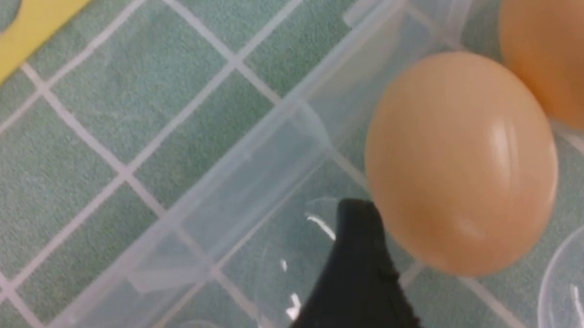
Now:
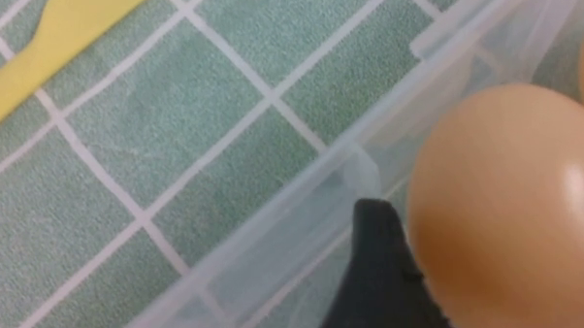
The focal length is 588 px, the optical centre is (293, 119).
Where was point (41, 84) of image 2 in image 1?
[25, 59]
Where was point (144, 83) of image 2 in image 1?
[120, 54]
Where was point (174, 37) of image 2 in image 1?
[145, 11]
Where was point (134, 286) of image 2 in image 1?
[121, 231]
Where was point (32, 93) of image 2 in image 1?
[18, 67]
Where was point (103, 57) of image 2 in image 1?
[81, 32]
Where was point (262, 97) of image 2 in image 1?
[226, 62]
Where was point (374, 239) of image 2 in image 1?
on the gripper
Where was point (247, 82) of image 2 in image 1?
[213, 50]
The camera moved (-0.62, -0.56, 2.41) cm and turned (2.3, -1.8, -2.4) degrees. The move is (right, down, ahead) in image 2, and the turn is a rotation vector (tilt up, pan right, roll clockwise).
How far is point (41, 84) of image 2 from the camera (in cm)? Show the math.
Same point in image 1: (25, 59)
Lens distortion: small
With the camera's turn undone = (25, 59) rotated by (-2.3, 1.8, 2.4) degrees = (50, 73)
Shift in y = 73 - 84 = -11 px
Pixels from centre = 73 - 119 = -46 px
Depth = (focal length * move down - pixels from centre * move ahead) / shift = (588 * (-0.56) - (-46) * 2.41) / (-11) = (-329.28 - (-110.86)) / (-11) = -218.42 / (-11) = 19.9 cm
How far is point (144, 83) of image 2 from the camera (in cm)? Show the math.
Same point in image 1: (120, 54)
Lens distortion: small
With the camera's turn undone = (120, 54) rotated by (-2.3, 1.8, 2.4) degrees = (143, 72)
Shift in y = 72 - 83 = -11 px
Pixels from centre = 72 - 119 = -47 px
Depth = (focal length * move down - pixels from centre * move ahead) / shift = (588 * (-0.56) - (-47) * 2.41) / (-11) = (-329.28 - (-113.27)) / (-11) = -216.01 / (-11) = 19.6 cm
